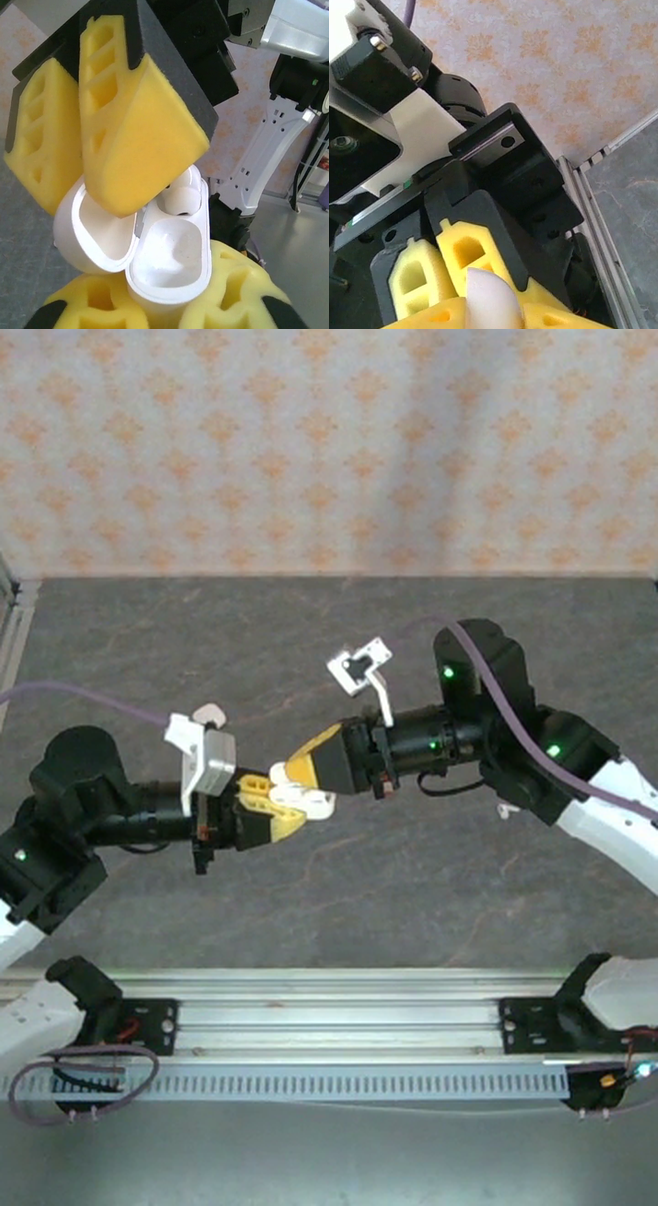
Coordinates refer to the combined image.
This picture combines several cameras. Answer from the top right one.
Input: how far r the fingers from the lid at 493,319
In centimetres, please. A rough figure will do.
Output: 1
